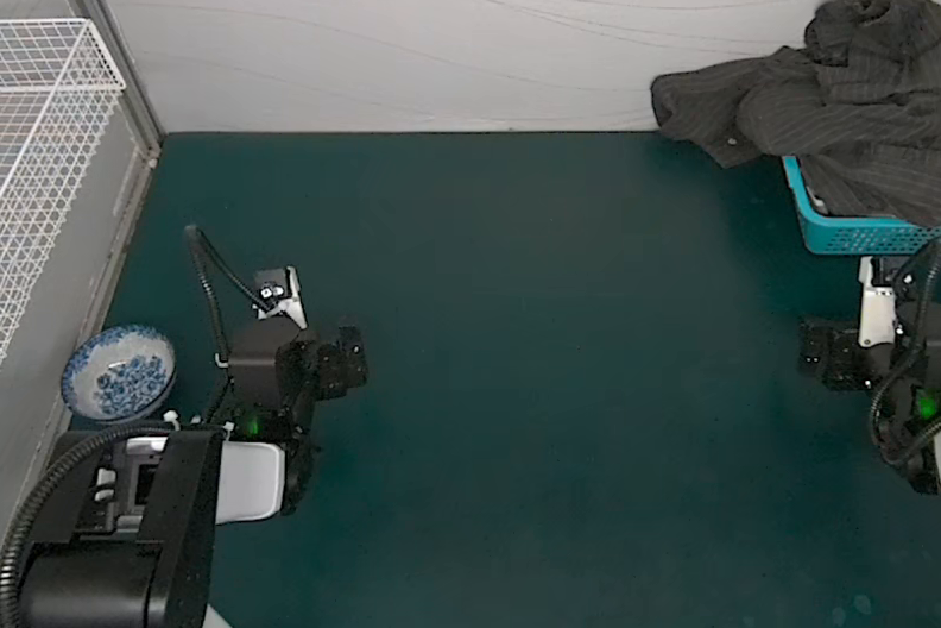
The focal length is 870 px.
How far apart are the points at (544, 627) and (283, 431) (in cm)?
31.8
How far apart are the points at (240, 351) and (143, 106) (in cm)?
62.3
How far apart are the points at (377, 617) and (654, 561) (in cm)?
27.3
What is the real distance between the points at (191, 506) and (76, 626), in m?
0.08
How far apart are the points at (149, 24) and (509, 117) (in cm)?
49.2
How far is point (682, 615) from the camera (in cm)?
83.1
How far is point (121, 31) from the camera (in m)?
1.13
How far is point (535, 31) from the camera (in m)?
1.15
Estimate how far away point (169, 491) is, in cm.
48.8
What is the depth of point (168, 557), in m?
0.46
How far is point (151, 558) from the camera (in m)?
0.46
